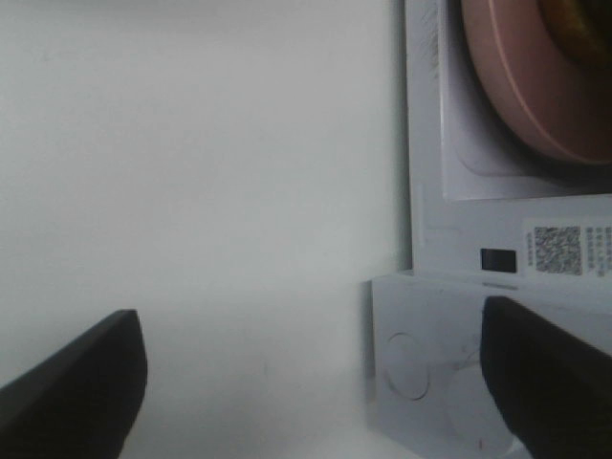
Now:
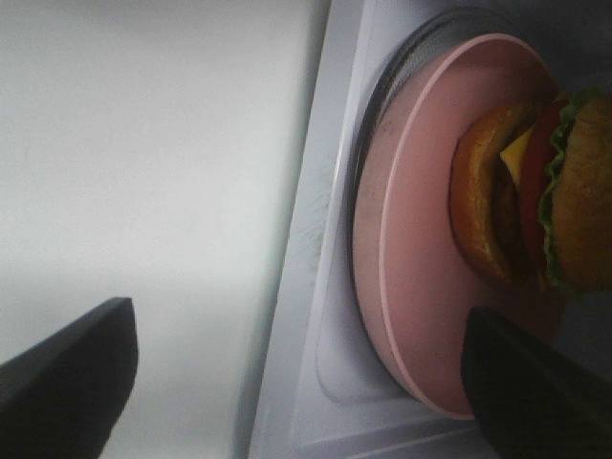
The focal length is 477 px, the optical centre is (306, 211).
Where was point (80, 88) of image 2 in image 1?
out of view
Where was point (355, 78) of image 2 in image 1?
out of view
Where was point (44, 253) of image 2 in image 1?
[243, 69]
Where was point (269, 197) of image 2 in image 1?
[387, 32]
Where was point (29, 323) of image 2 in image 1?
[241, 118]
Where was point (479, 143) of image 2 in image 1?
out of view
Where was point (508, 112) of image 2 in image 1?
out of view
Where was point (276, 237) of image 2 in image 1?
[397, 66]
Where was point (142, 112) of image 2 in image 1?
out of view
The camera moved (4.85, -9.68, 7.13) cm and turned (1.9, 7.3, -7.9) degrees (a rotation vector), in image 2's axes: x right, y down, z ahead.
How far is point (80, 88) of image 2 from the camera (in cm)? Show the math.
In image 1: out of view, so can't triangulate
Depth ≈ 20.7 cm
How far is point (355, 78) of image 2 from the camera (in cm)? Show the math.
In image 1: out of view, so can't triangulate
Depth ≈ 22.9 cm
